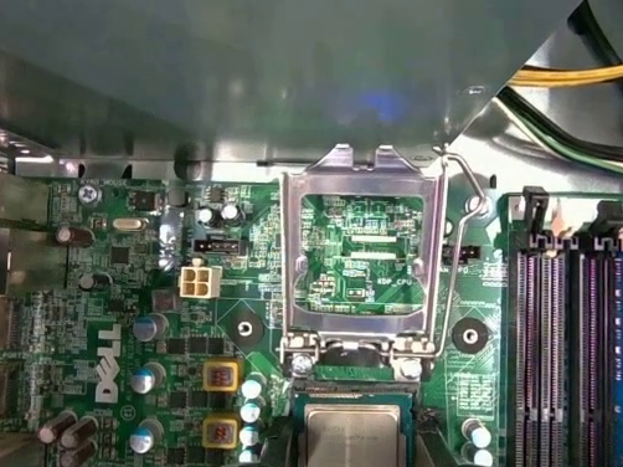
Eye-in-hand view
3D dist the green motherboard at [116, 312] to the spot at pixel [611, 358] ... 6.4 inches
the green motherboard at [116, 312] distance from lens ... 6.6 inches
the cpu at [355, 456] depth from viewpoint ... 6.0 inches
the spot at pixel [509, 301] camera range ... 6.4 inches
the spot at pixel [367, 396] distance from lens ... 6.0 inches
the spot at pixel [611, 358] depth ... 6.0 inches
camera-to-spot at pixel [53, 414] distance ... 6.5 inches
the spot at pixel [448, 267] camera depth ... 6.4 inches
